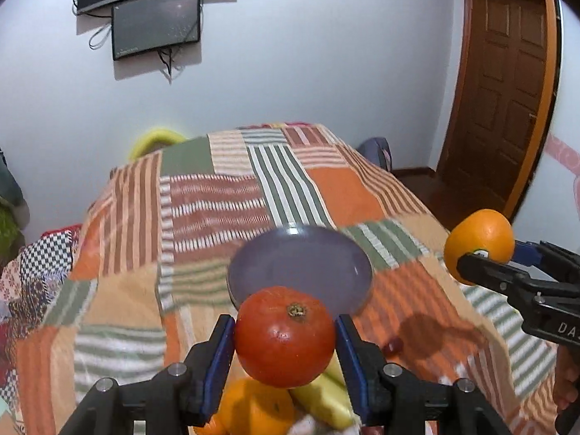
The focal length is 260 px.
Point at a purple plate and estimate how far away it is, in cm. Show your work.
Position in the image: (312, 260)
Endpoints: (230, 262), (371, 276)
Apparent size = sqrt((371 - 230)^2 + (276 - 262)^2) = 142 px
Actual size: about 19.2 cm
Distance from the camera = focal length * actual size / apparent size = 260 * 19.2 / 142 = 35.2 cm
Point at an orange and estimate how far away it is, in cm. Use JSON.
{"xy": [486, 230], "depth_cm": 13.3}
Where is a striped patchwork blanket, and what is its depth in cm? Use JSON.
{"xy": [143, 292], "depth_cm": 32.5}
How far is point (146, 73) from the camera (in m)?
0.805
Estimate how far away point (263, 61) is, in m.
0.990
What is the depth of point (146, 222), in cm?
40.3
